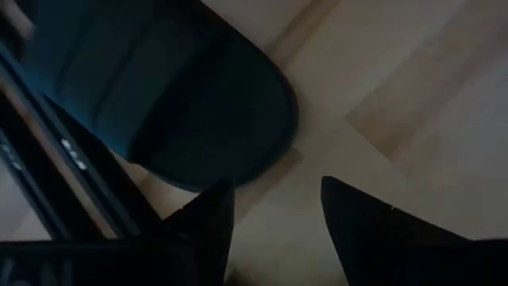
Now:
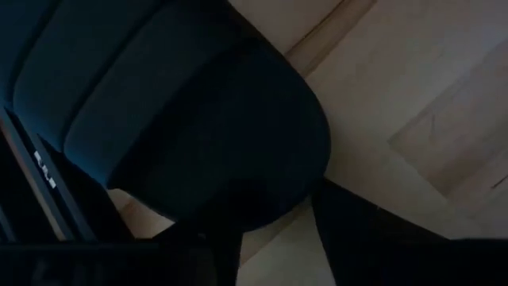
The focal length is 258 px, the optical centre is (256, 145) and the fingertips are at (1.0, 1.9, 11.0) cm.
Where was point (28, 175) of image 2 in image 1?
[58, 161]
